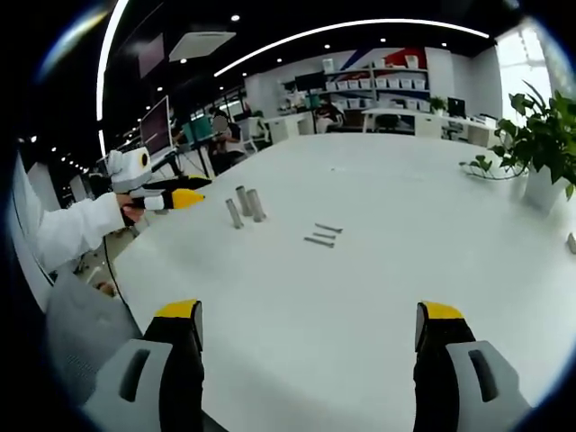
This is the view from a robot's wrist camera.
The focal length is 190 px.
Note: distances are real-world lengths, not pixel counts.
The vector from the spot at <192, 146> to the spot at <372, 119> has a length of 3462 mm.
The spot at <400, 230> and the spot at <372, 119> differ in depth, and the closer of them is the spot at <400, 230>.
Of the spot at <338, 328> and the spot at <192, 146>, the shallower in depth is the spot at <338, 328>.
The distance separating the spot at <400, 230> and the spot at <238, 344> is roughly 288 mm.
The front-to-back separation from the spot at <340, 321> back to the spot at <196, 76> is 1120 mm.
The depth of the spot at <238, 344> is 179 mm.
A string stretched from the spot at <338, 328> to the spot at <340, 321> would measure 9 mm.
